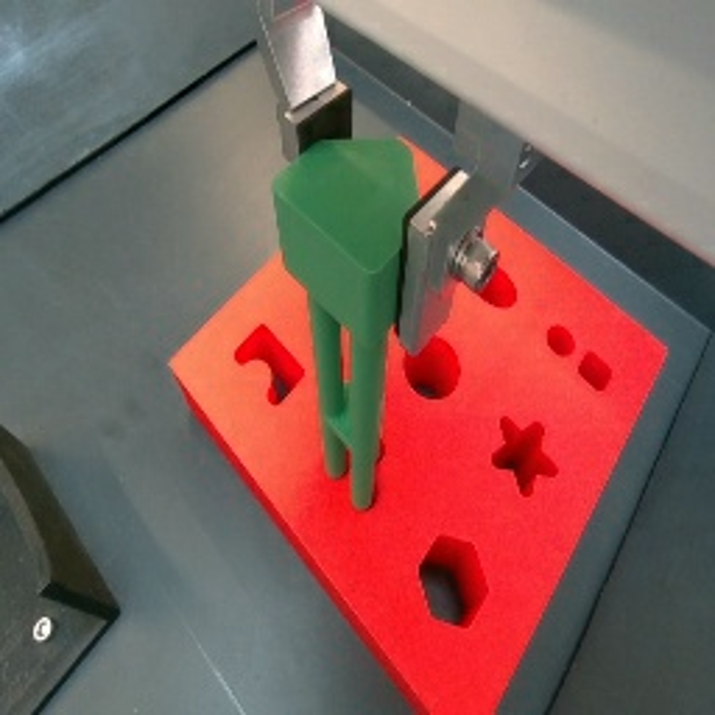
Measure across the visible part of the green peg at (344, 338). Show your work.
Actual span: about 14.0 cm
Endpoints: (344, 141), (344, 470)
Apparent span = 470 - 141 = 329 px
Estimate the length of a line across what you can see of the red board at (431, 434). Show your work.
Actual span: about 23.3 cm
Endpoints: (307, 559), (584, 283)
Apparent span = sqrt((584 - 307)^2 + (559 - 283)^2) = 391 px
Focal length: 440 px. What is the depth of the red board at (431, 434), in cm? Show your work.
Distance from the camera = focal length * actual span / apparent span = 440 * 23.3 / 391 = 26.2 cm
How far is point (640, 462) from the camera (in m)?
0.306
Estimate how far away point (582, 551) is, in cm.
28.1
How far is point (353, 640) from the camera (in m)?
0.259
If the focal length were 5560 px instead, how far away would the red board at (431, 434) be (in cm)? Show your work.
Distance from the camera = focal length * actual span / apparent span = 5560 * 23.3 / 391 = 331.3 cm
